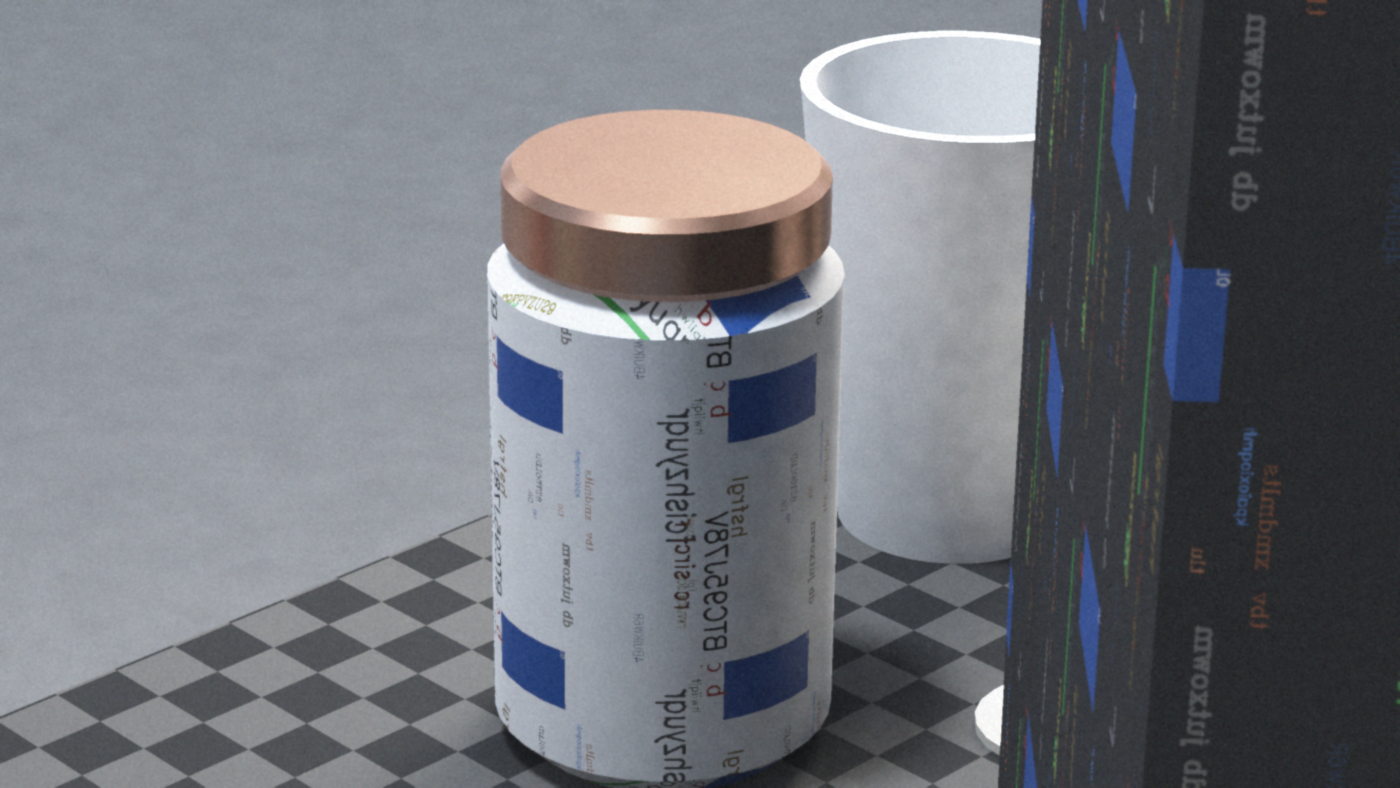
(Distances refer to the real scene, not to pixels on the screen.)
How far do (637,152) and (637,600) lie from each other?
0.078 metres

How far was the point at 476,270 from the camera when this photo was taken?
3.291 metres

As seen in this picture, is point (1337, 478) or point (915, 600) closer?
point (1337, 478)

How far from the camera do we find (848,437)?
0.667 m

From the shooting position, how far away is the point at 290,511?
2.792m

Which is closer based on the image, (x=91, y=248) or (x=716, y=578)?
(x=716, y=578)

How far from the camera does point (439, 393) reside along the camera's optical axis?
301.8cm

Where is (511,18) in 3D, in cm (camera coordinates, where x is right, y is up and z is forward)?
(-23.5, 46.7, 404.1)

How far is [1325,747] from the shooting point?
0.351 m

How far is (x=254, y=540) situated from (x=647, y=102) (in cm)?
116.2

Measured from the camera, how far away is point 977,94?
26.78 inches

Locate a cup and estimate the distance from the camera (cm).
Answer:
(929, 281), 63.5 cm

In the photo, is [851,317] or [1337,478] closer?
[1337,478]

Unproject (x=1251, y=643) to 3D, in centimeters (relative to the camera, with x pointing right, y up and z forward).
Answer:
(5.9, -2.7, 34.6)

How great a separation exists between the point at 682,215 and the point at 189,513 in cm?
229.4

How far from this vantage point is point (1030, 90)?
0.676m

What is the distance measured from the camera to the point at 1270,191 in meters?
0.324
